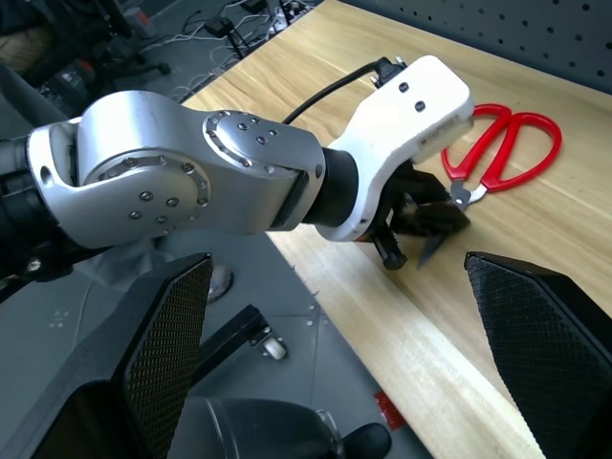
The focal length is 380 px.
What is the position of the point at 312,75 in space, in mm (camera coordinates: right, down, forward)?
(14, -195, 477)

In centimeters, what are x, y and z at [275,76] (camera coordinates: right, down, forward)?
(-3.4, -20.6, 50.7)

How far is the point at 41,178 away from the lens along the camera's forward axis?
15.3 cm

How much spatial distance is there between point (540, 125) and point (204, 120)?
0.277 m

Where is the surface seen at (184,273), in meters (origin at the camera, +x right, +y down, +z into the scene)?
(-0.027, 0.010, 0.086)

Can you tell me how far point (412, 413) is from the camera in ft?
0.769

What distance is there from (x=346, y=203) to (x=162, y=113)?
11.1 centimetres

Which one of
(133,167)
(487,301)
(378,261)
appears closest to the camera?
(487,301)

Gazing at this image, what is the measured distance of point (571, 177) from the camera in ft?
0.906

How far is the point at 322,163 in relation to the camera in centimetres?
20.5

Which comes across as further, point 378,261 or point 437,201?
point 378,261

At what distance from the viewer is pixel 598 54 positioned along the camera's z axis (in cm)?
29.3

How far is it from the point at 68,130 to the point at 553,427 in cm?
20.0

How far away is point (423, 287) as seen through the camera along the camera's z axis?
274 mm

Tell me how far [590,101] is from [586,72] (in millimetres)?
28

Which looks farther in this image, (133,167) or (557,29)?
(557,29)

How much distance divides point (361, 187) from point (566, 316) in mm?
157

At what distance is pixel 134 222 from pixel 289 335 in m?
1.054

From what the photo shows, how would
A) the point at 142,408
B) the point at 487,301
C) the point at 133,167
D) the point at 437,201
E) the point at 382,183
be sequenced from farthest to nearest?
the point at 437,201 → the point at 382,183 → the point at 133,167 → the point at 487,301 → the point at 142,408

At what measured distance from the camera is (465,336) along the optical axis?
9.71 inches

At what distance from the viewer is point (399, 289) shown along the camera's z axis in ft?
0.921

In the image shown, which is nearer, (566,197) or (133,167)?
(133,167)

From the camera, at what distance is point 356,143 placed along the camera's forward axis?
223mm
